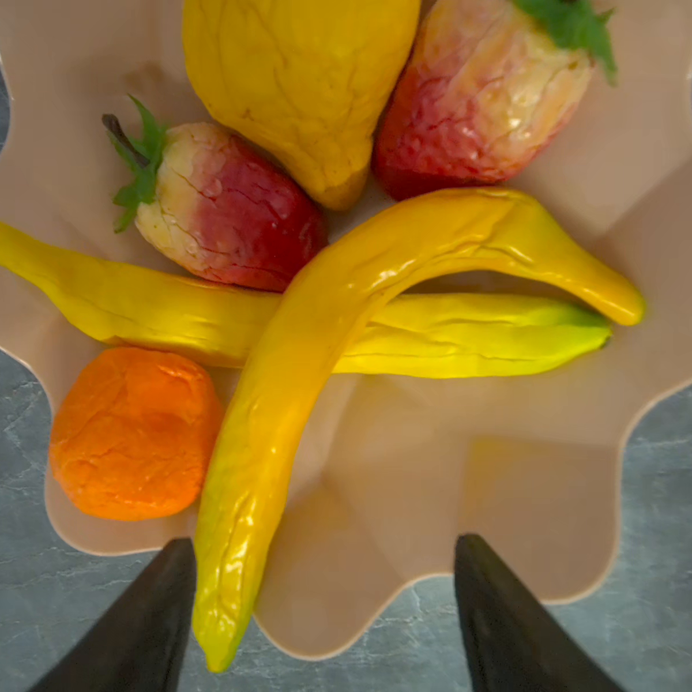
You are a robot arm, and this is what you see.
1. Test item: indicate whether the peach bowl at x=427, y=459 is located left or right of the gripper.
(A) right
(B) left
(A)
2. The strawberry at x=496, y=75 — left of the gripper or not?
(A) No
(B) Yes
(A)
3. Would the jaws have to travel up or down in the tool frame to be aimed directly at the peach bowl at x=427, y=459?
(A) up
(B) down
(B)
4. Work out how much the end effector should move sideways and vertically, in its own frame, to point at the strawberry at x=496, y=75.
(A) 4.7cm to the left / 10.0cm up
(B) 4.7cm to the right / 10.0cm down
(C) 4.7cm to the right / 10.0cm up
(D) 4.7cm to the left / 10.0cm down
(C)
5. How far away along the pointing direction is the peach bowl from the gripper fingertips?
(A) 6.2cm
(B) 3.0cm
(A)
